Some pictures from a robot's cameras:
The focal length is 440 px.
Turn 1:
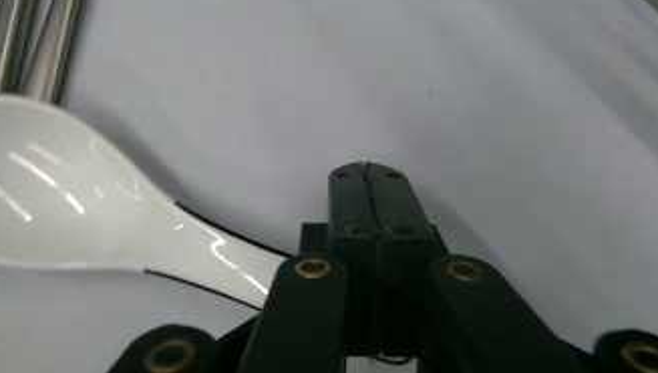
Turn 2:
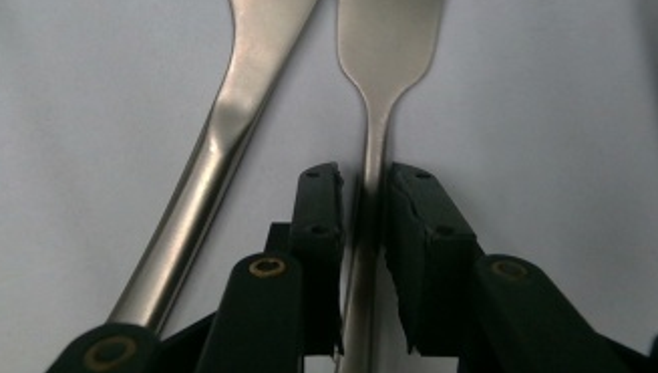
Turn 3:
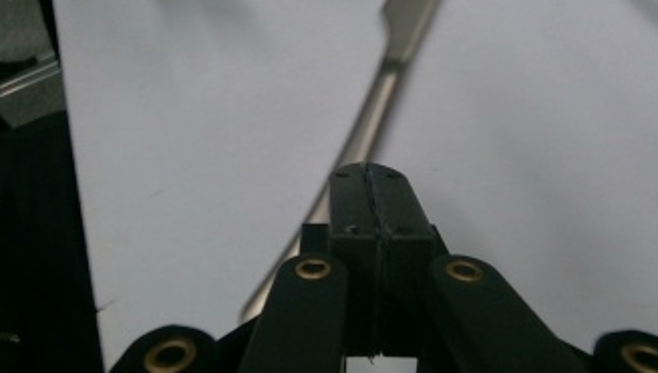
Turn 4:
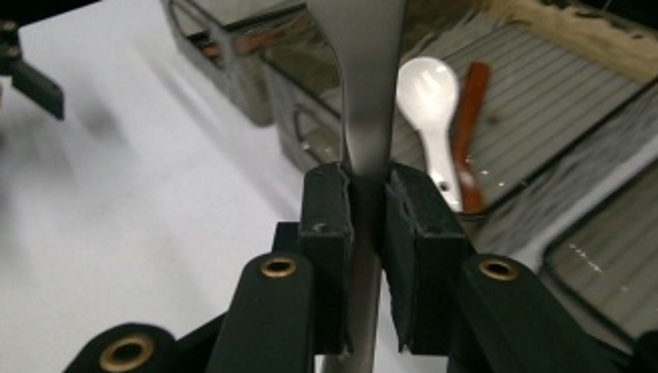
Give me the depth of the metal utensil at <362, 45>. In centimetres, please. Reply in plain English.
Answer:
The depth of the metal utensil at <362, 45> is 8.6 centimetres.
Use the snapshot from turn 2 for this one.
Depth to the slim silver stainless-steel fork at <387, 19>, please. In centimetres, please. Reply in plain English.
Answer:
The distance between the lens and the slim silver stainless-steel fork at <387, 19> is 8.5 centimetres.
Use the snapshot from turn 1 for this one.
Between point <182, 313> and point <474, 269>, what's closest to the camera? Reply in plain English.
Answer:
From the camera's viewpoint, the closer of point <182, 313> and point <474, 269> is point <474, 269>.
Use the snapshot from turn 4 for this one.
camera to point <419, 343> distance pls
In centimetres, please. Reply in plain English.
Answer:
From where the picture was taken, point <419, 343> is about 7.7 centimetres away.
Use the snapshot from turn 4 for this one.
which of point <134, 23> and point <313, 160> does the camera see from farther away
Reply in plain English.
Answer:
Of the pair point <134, 23> and point <313, 160>, the one farther out is point <134, 23>.
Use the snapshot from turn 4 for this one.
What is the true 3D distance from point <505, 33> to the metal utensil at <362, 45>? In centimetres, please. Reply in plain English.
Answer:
The real-world distance between point <505, 33> and the metal utensil at <362, 45> is approximately 33.9 centimetres.
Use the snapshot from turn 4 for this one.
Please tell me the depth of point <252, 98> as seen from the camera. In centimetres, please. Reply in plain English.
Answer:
The camera is separated from point <252, 98> by 29.6 centimetres.
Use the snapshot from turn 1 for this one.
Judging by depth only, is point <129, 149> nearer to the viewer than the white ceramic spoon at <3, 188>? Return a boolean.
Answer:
False
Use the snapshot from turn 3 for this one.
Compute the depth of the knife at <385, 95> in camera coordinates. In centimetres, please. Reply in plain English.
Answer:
The z-distance from the camera to the knife at <385, 95> is 16.9 centimetres.
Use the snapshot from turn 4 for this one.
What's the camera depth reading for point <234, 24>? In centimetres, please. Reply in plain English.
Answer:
The depth of point <234, 24> is 40.8 centimetres.
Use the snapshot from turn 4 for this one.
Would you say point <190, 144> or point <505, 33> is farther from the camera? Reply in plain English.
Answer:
Looking at point <190, 144> and point <505, 33>, the one further back is point <505, 33>.
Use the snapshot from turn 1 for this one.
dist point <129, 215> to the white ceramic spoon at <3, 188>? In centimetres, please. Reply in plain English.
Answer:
The real-world distance between point <129, 215> and the white ceramic spoon at <3, 188> is approximately 3.1 centimetres.
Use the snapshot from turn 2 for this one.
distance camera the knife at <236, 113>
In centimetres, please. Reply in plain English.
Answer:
From where the picture was taken, the knife at <236, 113> is about 10.5 centimetres away.
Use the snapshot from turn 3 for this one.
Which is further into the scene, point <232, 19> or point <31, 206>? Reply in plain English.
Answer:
For point <232, 19> versus point <31, 206>, the deeper object is point <31, 206>.
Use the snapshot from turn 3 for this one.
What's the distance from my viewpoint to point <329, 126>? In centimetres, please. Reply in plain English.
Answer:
Point <329, 126> appears at a camera distance of 16.8 centimetres.
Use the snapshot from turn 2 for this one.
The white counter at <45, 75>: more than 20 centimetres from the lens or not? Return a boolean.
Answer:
False
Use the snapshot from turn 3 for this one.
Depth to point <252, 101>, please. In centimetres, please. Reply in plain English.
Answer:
Point <252, 101> is at a depth of 17.9 centimetres.
